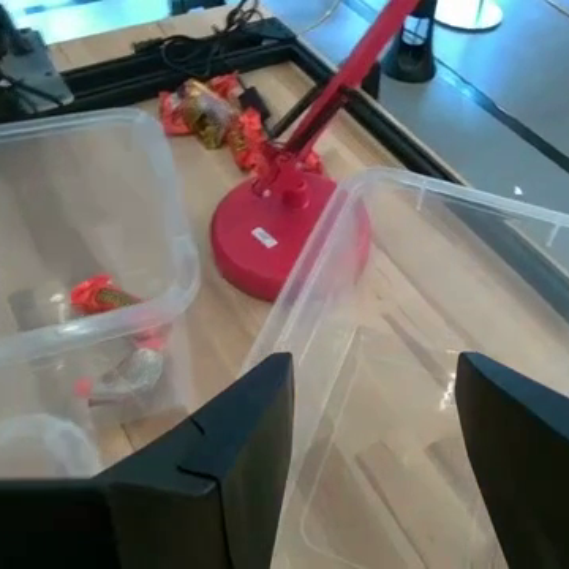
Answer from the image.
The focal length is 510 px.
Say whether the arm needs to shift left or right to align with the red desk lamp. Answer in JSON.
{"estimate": "left"}
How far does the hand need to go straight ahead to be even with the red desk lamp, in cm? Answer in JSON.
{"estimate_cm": 37.6}
